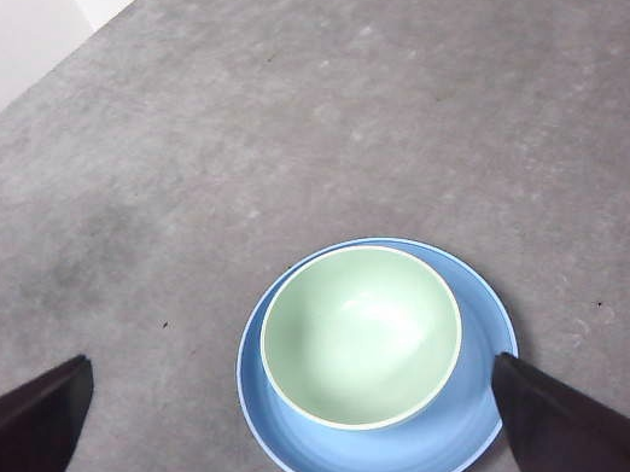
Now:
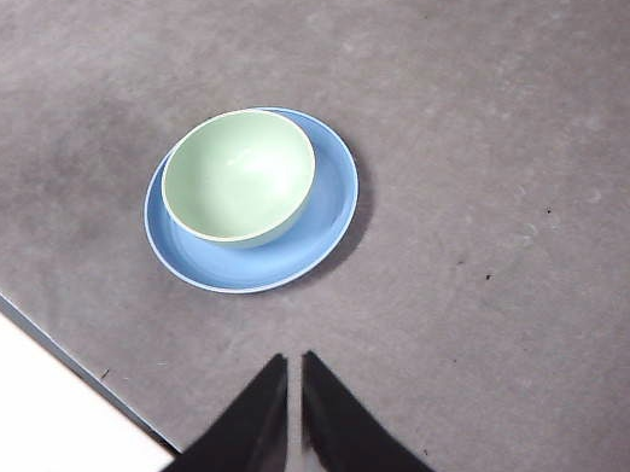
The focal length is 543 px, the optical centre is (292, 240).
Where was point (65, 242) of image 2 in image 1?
[59, 360]
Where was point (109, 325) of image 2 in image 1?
[97, 458]
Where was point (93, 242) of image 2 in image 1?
[87, 359]
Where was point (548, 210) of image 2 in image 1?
[598, 302]
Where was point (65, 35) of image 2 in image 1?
[76, 145]
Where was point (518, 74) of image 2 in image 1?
[544, 150]
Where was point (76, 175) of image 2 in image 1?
[75, 286]
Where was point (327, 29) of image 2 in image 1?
[335, 120]
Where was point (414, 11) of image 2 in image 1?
[425, 95]
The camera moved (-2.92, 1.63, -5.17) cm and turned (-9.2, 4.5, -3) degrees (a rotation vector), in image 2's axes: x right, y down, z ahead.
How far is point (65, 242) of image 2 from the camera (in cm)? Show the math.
Match in image 1: (59, 360)
Lens distortion: small
Without the rotation = (59, 360) rotated by (9.2, -4.5, 3) degrees = (8, 260)
Disparity in x = 8 - 65 = -57 px
Pixels from centre = 8 - 292 = -284 px
Depth = (focal length · move right - pixels from centre · move ahead) / disparity = (543 · (-2.92) - (-284) · (-5.17)) / (-57) = (-1585.56 - 1468.28) / (-57) = -3053.84 / (-57) = 53.6 cm
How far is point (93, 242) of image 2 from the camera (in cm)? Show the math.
Match in image 1: (87, 359)
Lens distortion: small
Without the rotation = (87, 359) rotated by (9.2, -4.5, 3) degrees = (38, 260)
Disparity in x = 38 - 93 = -55 px
Pixels from centre = 38 - 292 = -254 px
Depth = (focal length · move right - pixels from centre · move ahead) / disparity = (543 · (-2.92) - (-254) · (-5.17)) / (-55) = (-1585.56 - 1313.18) / (-55) = -2898.74 / (-55) = 52.7 cm
